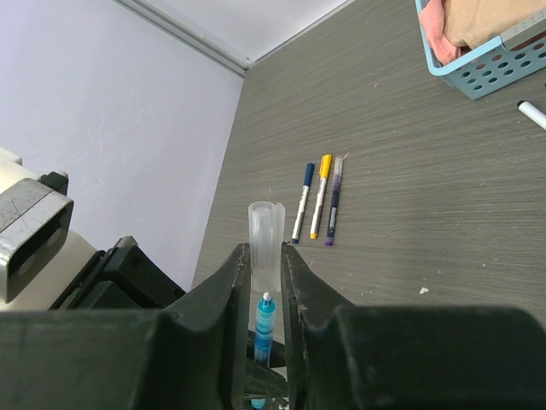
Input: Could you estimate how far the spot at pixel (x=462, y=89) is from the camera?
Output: 36.7 cm
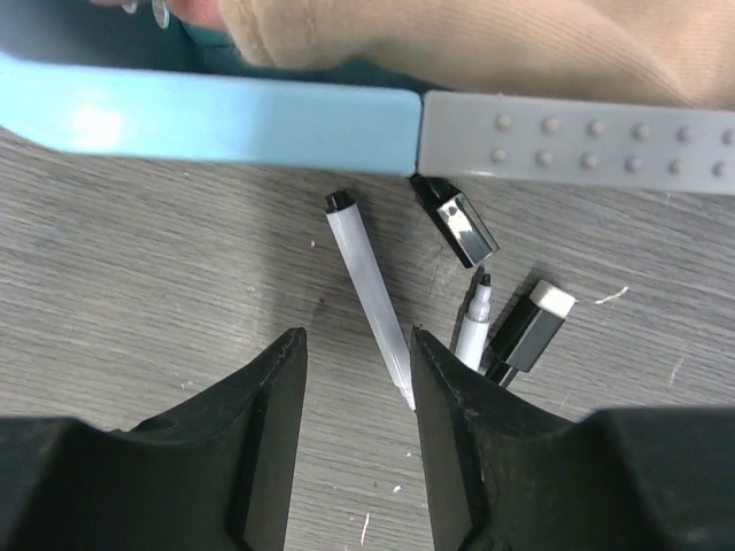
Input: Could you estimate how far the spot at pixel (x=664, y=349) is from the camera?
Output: 16.6 cm
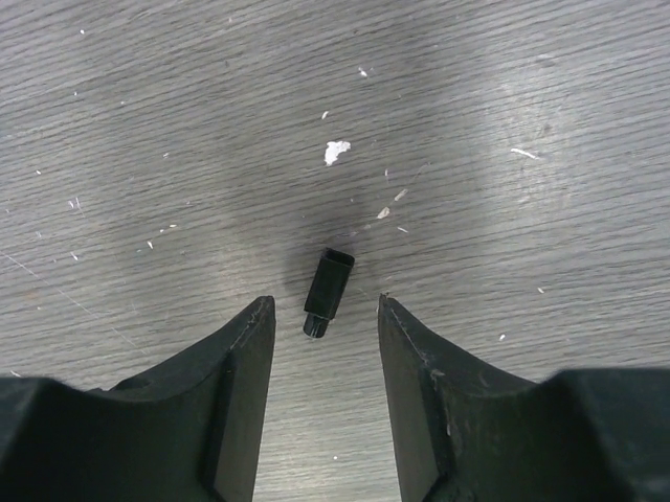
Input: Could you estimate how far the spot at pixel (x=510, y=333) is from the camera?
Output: 16.0 cm
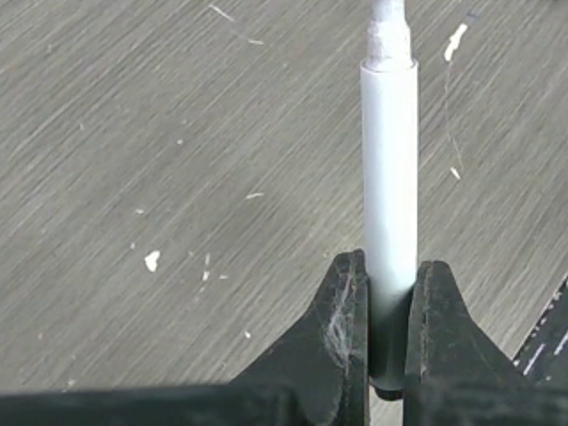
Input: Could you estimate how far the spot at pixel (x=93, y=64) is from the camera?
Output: 39.9 cm
